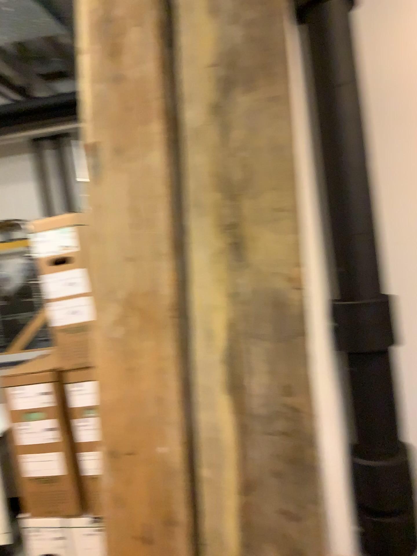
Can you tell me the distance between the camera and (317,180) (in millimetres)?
1140

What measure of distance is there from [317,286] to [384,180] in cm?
64

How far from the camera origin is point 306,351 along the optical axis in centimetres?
100

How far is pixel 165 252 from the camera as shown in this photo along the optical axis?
1143 millimetres

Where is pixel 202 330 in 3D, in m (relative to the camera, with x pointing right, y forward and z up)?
(-0.01, 1.07, -0.13)

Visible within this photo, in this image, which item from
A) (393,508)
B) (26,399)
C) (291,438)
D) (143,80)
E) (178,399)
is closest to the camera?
(291,438)

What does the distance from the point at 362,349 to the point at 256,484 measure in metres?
0.53

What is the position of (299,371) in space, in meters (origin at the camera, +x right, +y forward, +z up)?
(0.20, 1.00, -0.22)

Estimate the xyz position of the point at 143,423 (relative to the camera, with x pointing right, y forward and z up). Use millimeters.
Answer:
(-164, 1181, -388)

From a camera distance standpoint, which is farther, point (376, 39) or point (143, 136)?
point (376, 39)

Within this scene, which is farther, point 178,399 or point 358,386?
point 358,386

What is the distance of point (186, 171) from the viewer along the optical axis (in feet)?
3.64

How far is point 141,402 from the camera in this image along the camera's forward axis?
1.18 m

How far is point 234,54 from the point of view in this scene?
1.08 meters

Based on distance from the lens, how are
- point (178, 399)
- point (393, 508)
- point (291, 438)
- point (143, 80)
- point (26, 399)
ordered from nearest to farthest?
point (291, 438) → point (178, 399) → point (143, 80) → point (393, 508) → point (26, 399)

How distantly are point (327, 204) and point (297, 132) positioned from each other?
0.28 meters

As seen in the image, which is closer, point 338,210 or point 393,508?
point 338,210

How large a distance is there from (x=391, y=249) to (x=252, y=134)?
0.71m

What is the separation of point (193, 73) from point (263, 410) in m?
0.80

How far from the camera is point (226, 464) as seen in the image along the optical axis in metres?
1.04

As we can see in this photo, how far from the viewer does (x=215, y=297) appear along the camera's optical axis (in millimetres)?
1066

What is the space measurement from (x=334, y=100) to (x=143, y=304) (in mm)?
895

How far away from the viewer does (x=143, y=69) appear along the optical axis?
1.18 meters
